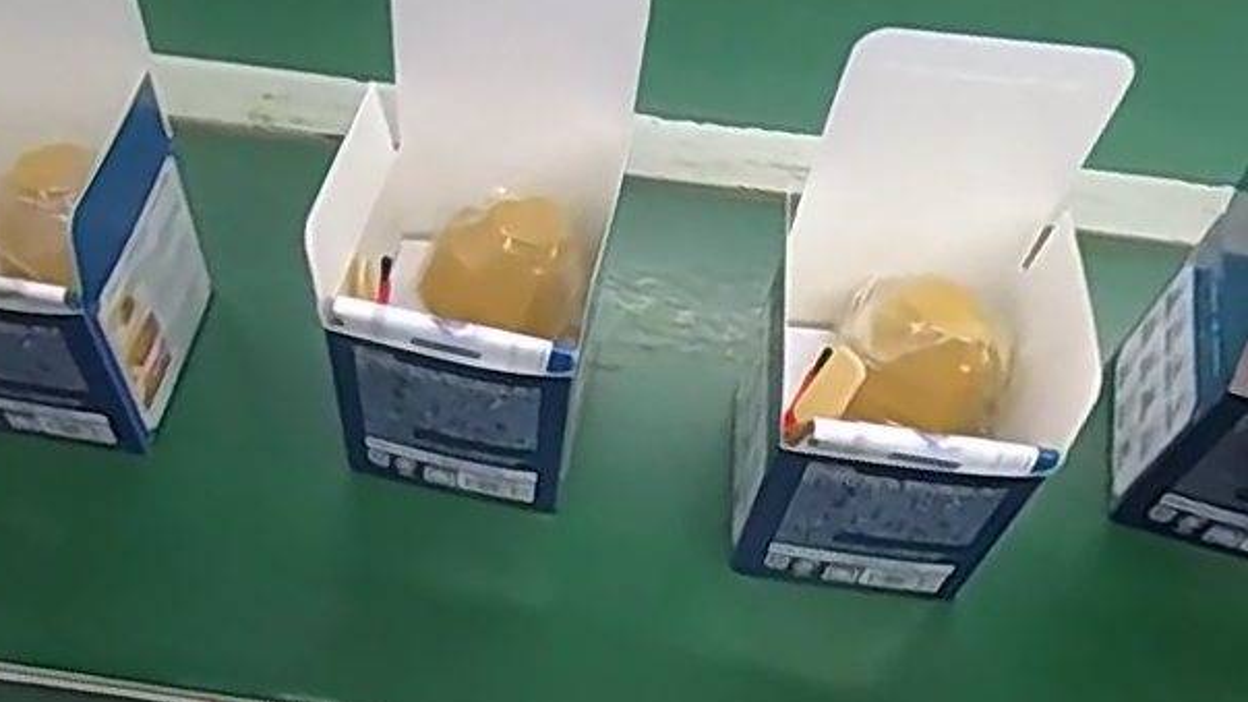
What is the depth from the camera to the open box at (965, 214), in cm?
39.9
